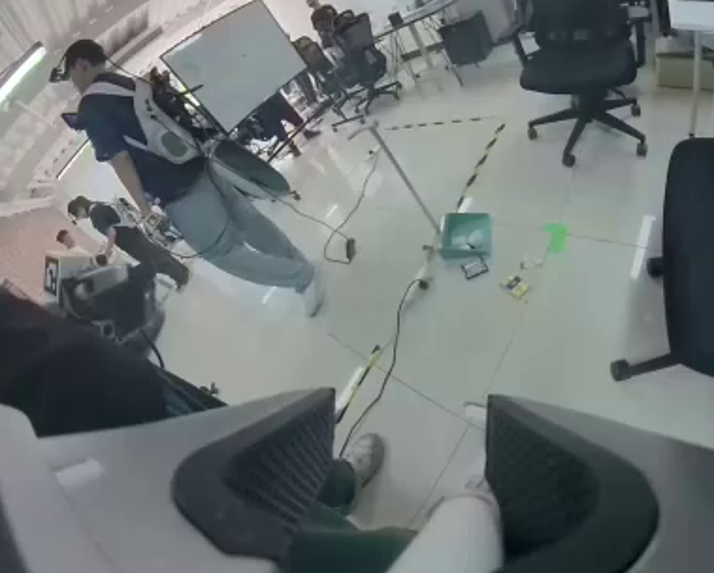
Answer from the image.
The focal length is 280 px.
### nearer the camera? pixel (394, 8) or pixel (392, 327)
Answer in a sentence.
From the camera's viewpoint, the closer of pixel (394, 8) and pixel (392, 327) is pixel (392, 327).

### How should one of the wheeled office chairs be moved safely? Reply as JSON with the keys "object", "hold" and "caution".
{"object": "office chair", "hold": "the backrest", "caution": "roll it slowly and keep the wheels clear of cables on the floor"}

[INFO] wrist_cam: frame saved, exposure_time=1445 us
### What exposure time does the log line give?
The log line gives an exposure time of 1445 us.

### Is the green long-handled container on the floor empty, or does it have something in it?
It has something in it

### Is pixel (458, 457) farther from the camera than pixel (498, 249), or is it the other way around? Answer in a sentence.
Of pixel (458, 457) and pixel (498, 249), the one with the larger depth is pixel (498, 249).

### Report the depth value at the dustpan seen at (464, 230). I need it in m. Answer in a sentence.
The distance between the lens and the dustpan seen at (464, 230) is 1.23m.

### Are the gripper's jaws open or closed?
The gripper's jaws are open.

